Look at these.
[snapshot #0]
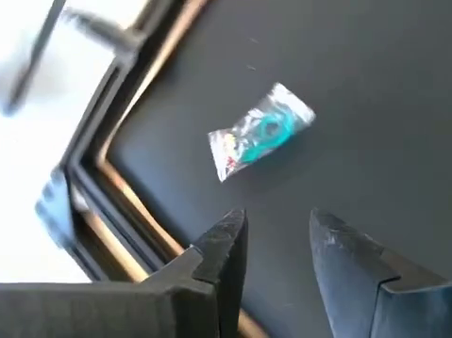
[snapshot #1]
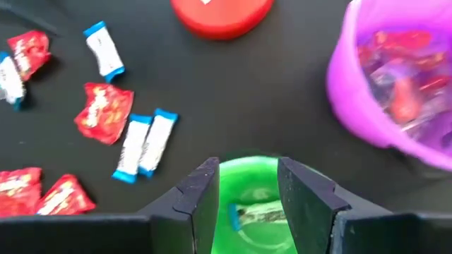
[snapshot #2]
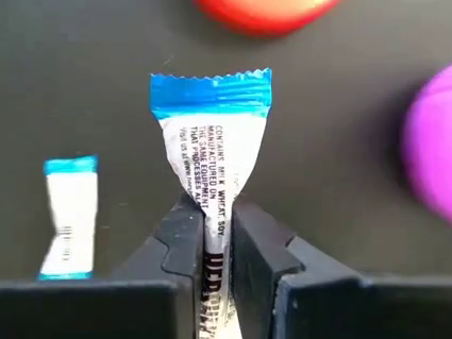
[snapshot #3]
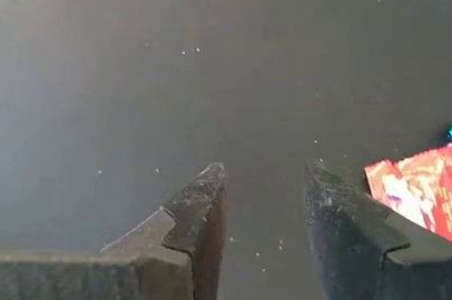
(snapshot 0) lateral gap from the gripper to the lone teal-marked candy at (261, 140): 0.005 m to the left
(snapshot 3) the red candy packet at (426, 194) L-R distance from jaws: 0.131 m to the right
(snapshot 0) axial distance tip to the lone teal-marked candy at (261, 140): 0.104 m
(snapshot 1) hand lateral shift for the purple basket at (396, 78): 0.159 m to the right
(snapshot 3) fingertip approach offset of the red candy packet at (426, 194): 0.136 m
